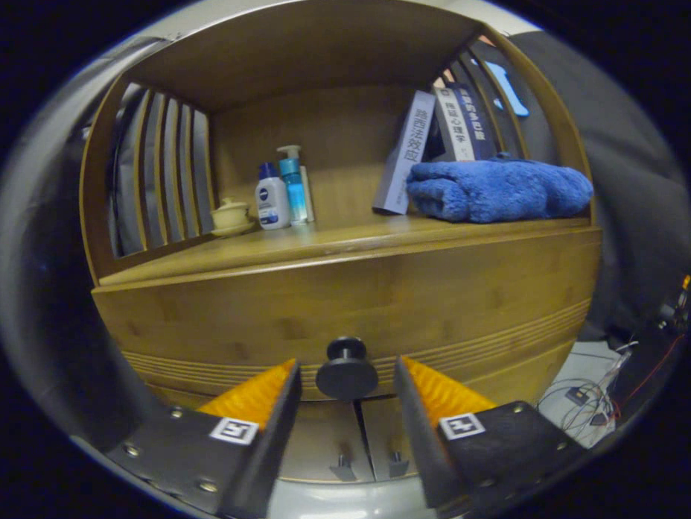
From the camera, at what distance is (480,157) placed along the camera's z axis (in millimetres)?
316

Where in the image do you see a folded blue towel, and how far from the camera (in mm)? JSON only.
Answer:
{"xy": [499, 189], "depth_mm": 164}

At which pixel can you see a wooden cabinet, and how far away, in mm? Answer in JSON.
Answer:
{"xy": [342, 291], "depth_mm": 154}

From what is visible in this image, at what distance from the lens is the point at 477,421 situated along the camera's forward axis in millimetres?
57

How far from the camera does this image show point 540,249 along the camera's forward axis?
5.92 inches

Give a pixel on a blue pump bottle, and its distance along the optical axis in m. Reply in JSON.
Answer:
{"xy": [293, 184], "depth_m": 0.432}

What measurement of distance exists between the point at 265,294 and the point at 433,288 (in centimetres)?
11.2

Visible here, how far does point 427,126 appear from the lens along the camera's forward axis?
0.325 metres

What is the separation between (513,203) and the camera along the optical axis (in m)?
0.162

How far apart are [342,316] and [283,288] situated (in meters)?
0.045

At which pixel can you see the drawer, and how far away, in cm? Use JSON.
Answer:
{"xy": [387, 321], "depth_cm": 16.0}

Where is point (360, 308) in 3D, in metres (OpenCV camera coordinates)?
(0.010, 0.037, 0.157)

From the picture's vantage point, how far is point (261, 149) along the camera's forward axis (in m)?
0.515

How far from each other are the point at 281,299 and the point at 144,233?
254 mm

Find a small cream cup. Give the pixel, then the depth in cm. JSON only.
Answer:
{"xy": [231, 215], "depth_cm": 41.2}

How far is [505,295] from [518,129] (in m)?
0.290

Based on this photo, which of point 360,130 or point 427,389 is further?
point 360,130

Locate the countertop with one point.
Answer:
(328,243)

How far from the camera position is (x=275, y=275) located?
0.152m

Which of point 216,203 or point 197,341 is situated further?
point 216,203

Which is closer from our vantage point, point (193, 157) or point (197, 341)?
point (197, 341)

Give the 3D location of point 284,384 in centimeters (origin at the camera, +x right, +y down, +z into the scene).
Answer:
(-3.1, 7.2, 10.6)

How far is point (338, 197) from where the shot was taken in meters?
0.548
